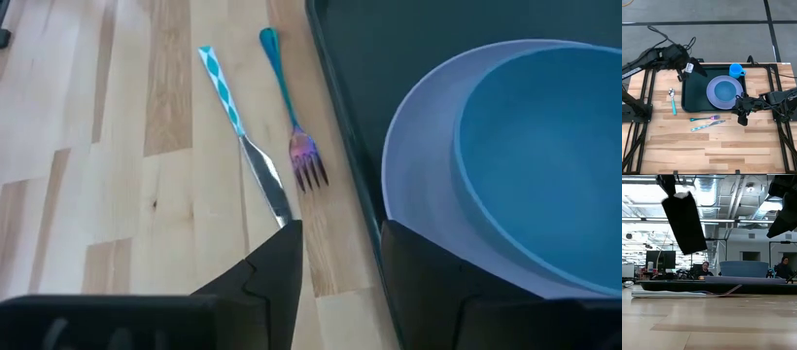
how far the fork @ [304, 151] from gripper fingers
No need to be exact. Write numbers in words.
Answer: seventeen centimetres
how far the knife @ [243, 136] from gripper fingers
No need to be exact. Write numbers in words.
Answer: twenty centimetres
